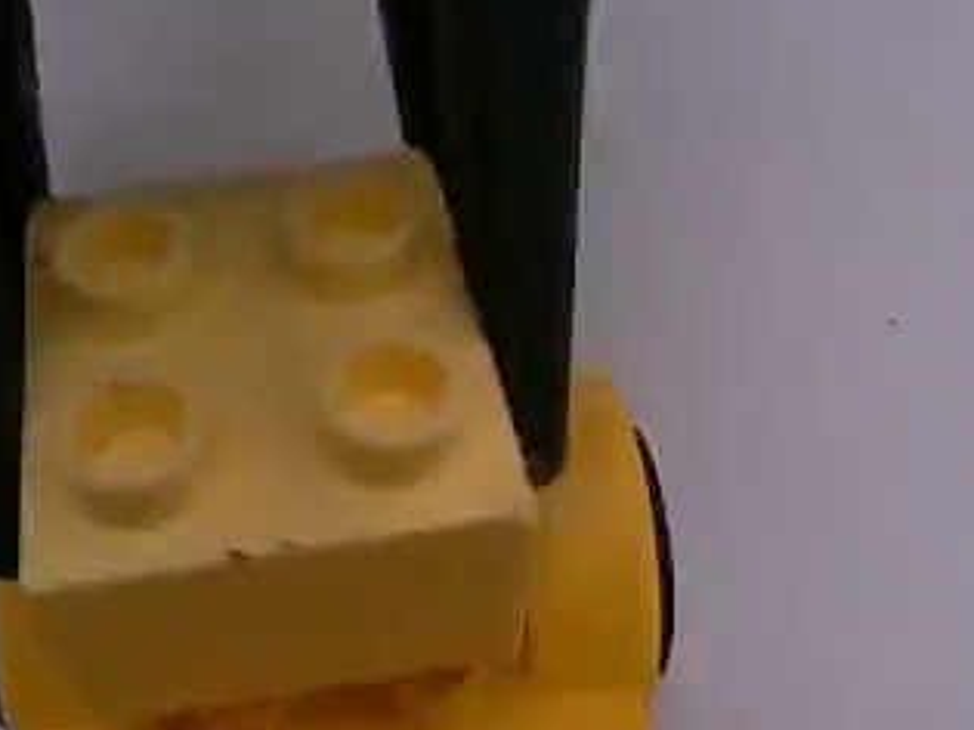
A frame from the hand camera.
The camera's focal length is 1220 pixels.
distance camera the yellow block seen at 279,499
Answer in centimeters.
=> 7.8
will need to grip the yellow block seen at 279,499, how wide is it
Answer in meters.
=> 0.032
